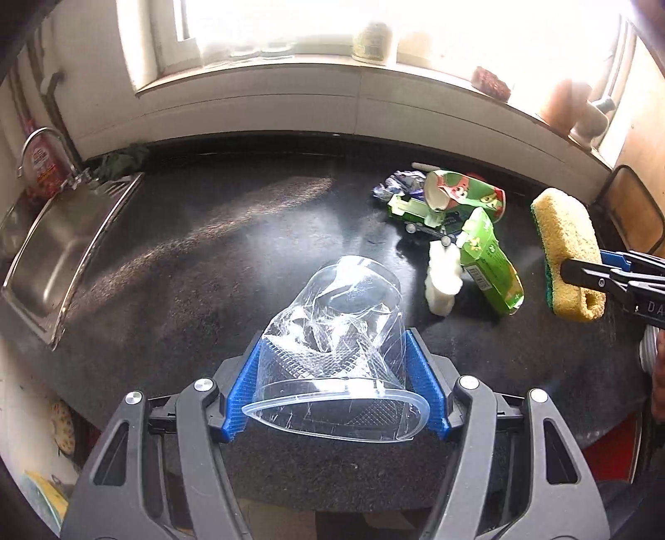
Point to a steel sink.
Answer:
(54, 249)

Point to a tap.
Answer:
(72,180)

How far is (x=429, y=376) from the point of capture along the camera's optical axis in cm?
8.0

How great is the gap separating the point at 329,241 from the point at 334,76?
0.883 ft

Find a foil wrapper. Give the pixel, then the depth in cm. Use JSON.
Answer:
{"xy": [395, 186], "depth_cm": 35.1}

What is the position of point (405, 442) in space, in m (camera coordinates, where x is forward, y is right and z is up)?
(0.199, 0.069, -0.167)

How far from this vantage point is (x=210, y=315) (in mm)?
260

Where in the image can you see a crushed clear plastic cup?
(344, 315)

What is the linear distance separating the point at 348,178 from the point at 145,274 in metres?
0.343

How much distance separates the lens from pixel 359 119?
385mm

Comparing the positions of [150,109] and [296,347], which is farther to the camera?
[150,109]

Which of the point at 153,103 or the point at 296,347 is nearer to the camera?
the point at 296,347

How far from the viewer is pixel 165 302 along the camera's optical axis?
0.865 feet

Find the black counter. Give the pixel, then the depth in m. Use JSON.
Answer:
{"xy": [186, 257], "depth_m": 0.300}

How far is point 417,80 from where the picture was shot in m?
0.306

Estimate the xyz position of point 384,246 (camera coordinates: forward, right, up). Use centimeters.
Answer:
(32.5, 6.6, 3.1)

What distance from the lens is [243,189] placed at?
374 millimetres

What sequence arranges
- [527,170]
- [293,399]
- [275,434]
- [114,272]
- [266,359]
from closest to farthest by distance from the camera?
[293,399] → [266,359] → [275,434] → [114,272] → [527,170]

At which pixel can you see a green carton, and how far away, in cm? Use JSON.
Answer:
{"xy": [493, 261], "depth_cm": 24.1}

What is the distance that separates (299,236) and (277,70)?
0.282 metres

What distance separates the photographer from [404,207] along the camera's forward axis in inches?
13.29

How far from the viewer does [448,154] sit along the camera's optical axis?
0.402 metres

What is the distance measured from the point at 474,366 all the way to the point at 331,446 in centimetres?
17.6
